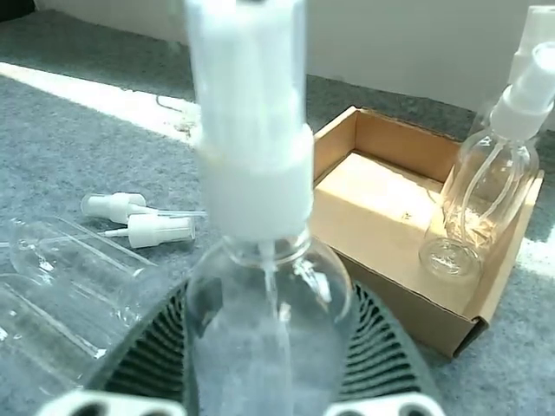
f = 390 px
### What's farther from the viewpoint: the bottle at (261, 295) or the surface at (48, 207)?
The surface at (48, 207)

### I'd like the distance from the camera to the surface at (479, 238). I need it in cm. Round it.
Roughly 26 centimetres

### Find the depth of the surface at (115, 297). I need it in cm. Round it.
Roughly 24 centimetres

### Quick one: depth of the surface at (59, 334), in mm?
Roughly 220 millimetres

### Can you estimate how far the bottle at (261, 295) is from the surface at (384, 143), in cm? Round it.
Roughly 27 centimetres

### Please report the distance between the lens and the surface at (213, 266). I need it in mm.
Roughly 99 millimetres

